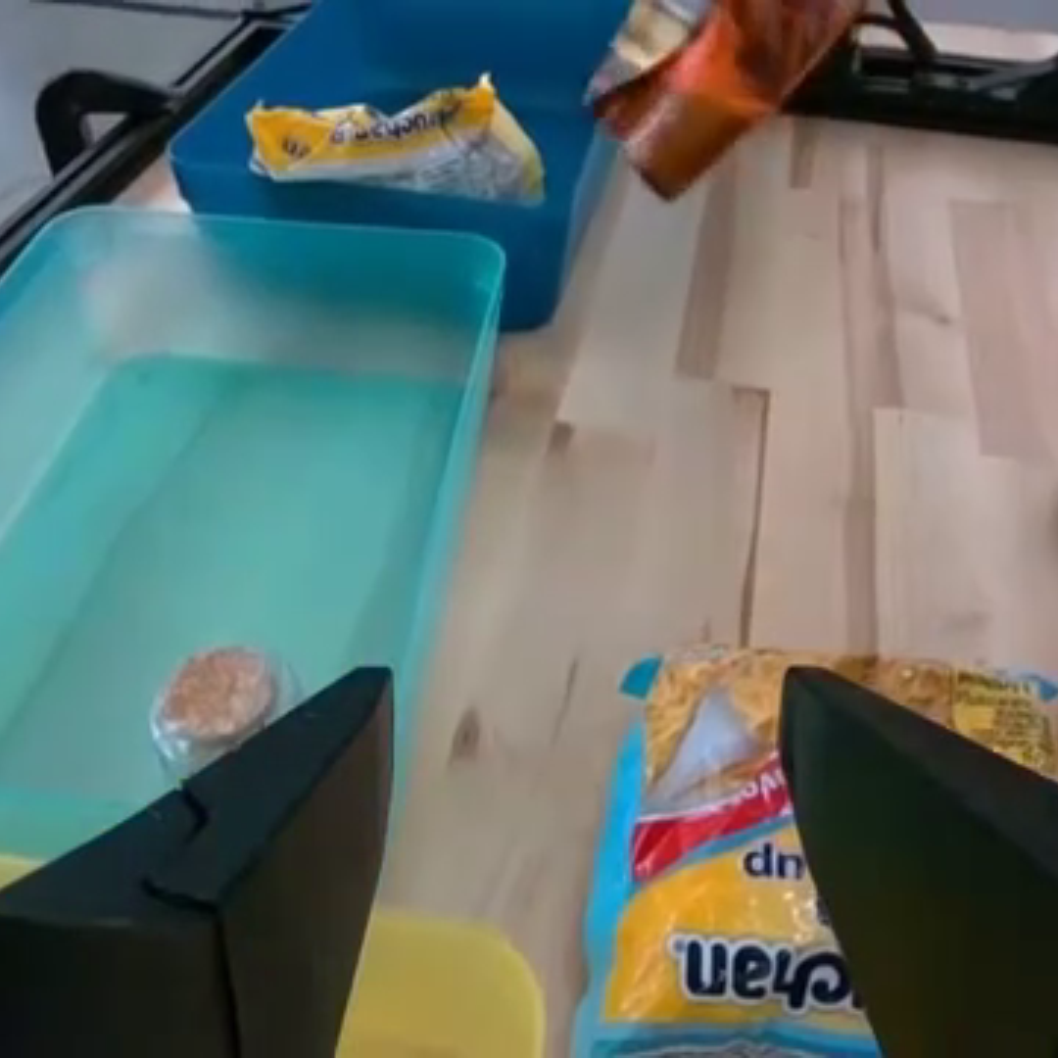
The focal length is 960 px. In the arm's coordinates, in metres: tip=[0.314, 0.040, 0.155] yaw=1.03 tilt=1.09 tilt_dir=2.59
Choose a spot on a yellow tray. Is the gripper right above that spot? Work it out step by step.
Yellow tray: pixel (445, 1000)
Spot straight below the gripper: (556, 1014)
Error right in the picture ≈ -0.024 m
Error up in the picture ≈ 0.011 m
Picture right, in the arm's axes = (cos(yaw), sin(yaw)) = (cos(1.03), sin(1.03)) = (0.515, 0.857)
Picture up, in the arm's axes = (-sin(yaw), cos(yaw)) = (-0.857, 0.515)
Move = error right * picture right + error up * picture up = -0.024 * (0.515, 0.857) + 0.011 * (-0.857, 0.515) = (-0.022, -0.015) m
New position = tip + move = (0.314, 0.040) + (-0.022, -0.015) = (0.292, 0.025) m
Distance to move = sqrt((-0.022)^2 + (-0.015)^2) = 0.027 m
Lined up (within 0.02 m)? 0.027 >= 0.02, so no
